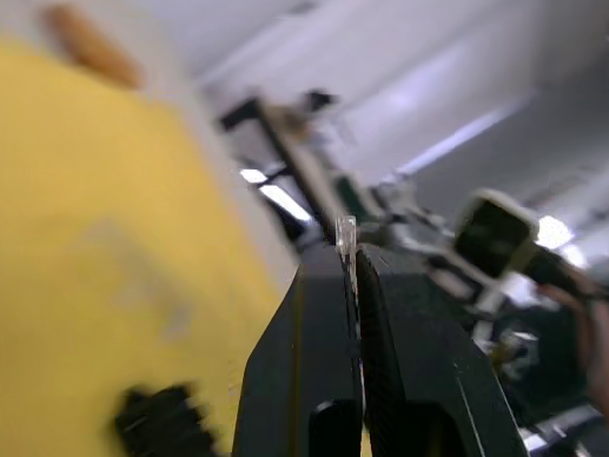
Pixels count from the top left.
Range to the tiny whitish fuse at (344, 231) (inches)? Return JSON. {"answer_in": 4}
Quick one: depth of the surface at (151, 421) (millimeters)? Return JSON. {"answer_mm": 228}
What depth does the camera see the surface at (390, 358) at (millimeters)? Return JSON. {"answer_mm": 63}
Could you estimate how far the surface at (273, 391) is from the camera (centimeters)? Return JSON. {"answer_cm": 6}
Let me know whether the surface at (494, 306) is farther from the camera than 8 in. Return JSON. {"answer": true}
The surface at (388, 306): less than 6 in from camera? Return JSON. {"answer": true}
